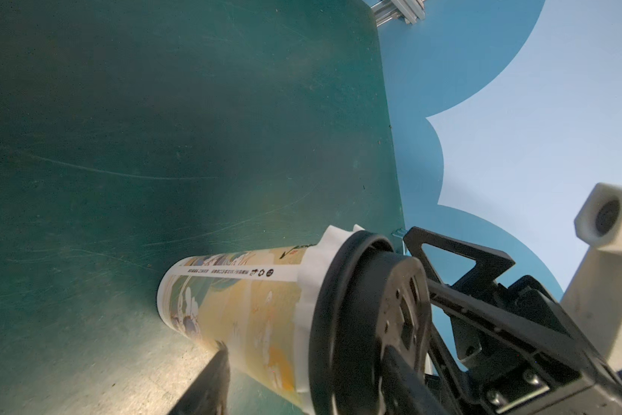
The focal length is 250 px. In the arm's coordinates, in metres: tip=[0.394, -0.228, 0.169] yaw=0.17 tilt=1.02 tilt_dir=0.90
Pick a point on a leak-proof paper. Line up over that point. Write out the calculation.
Leak-proof paper: at (315, 276)
Spot straight below the gripper: (307, 344)
Error right in the picture: about 0.005 m
Error up in the picture: about 0.022 m
Picture right, in the arm's axes = (cos(yaw), sin(yaw)) = (cos(0.17), sin(0.17)) = (0.986, 0.169)
Picture up, in the arm's axes = (-sin(yaw), cos(yaw)) = (-0.169, 0.986)
Move = error right * picture right + error up * picture up = 0.005 * (0.986, 0.169) + 0.022 * (-0.169, 0.986) = (0.001, 0.023) m
New position = tip + move = (0.394, -0.228) + (0.001, 0.023) = (0.395, -0.205) m
Distance to move = sqrt(0.001^2 + 0.023^2) = 0.023 m
Lined up before moving (within 0.02 m)? 0.023 >= 0.02, so no
